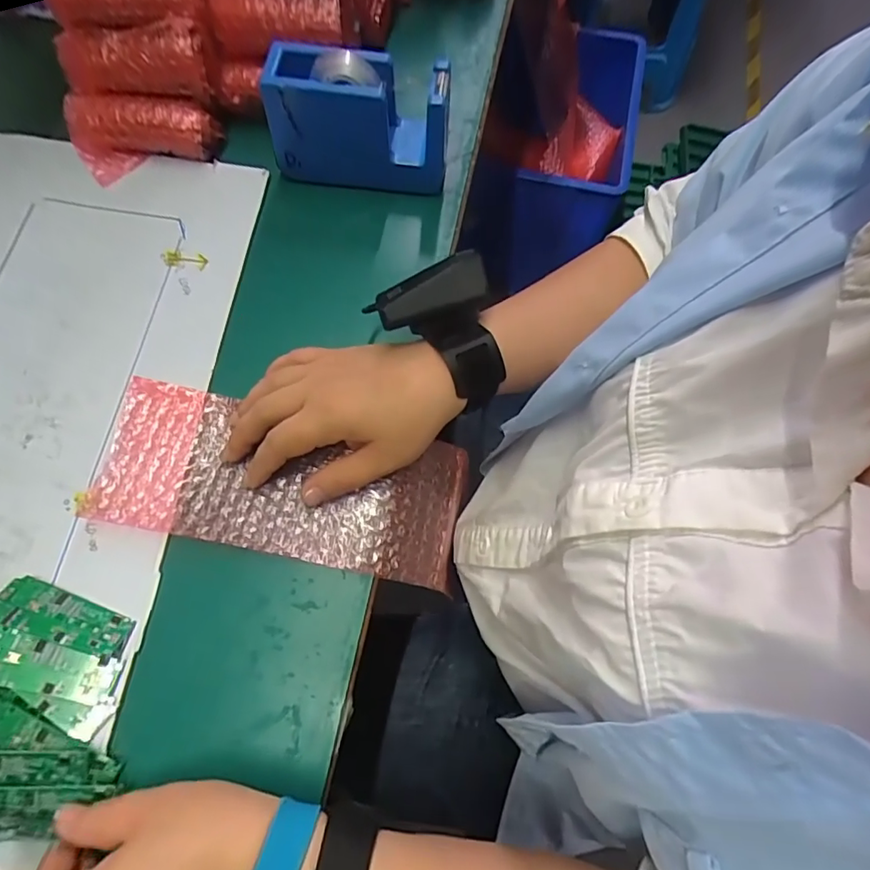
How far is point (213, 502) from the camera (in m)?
0.329
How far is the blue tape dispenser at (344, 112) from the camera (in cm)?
39.2
